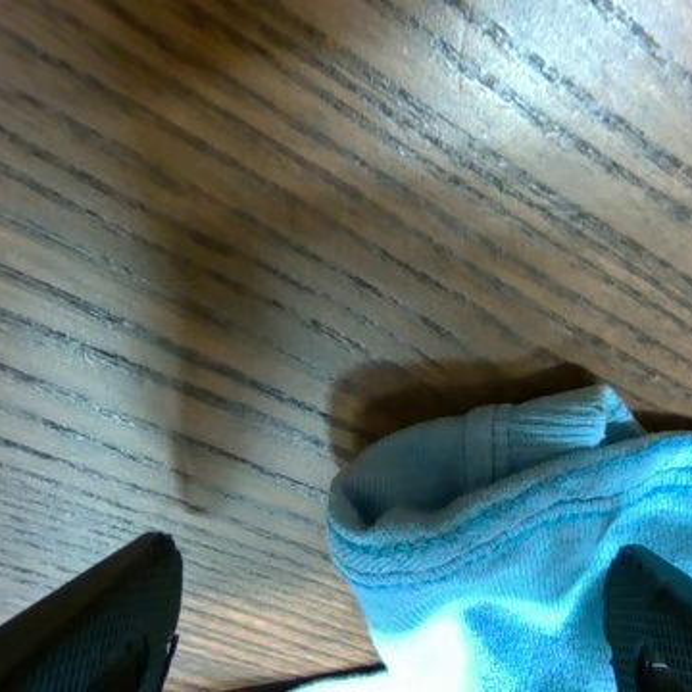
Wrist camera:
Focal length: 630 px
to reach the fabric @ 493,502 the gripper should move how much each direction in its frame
Right 14 millimetres; up 14 millimetres; back 2 millimetres.
